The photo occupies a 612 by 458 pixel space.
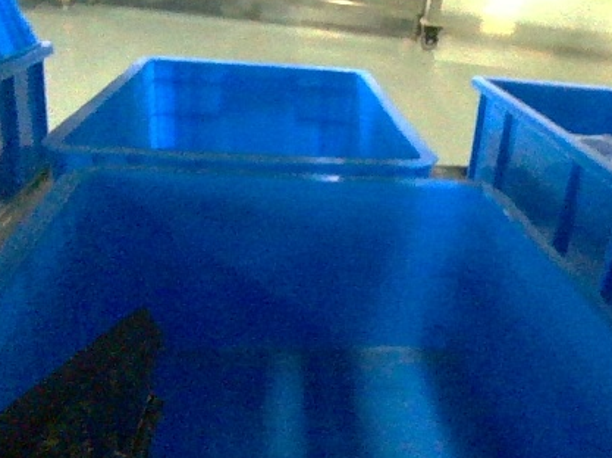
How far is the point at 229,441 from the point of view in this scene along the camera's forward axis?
42.4 cm

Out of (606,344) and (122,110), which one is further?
(122,110)

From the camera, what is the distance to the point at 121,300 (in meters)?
0.484

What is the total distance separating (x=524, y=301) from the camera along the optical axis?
1.253 feet

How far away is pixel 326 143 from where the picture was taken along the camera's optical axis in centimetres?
88.8

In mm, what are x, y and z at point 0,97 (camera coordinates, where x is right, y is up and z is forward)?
(-349, 153, 714)

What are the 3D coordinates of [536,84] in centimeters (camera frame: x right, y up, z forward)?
(35.3, 22.3, 87.0)

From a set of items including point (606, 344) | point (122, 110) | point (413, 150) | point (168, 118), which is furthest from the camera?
point (168, 118)

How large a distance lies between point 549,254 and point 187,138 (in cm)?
63.4

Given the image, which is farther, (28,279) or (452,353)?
(452,353)

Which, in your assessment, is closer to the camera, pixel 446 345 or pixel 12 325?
pixel 12 325

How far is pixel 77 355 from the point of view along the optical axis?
3.54 inches

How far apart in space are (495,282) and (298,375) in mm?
174

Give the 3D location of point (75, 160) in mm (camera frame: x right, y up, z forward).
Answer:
(-176, 53, 475)

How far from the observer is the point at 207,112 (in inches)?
34.21

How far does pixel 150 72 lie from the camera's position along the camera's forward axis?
829 millimetres

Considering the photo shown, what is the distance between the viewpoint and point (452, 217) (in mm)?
462

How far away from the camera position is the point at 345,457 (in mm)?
417

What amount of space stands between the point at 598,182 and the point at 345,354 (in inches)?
11.62

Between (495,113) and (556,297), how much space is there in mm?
528

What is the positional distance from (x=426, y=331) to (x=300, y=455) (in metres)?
0.153

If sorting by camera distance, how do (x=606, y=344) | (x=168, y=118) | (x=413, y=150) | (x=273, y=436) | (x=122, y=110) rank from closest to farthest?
(x=606, y=344), (x=273, y=436), (x=413, y=150), (x=122, y=110), (x=168, y=118)

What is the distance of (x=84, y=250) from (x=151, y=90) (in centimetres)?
46.1
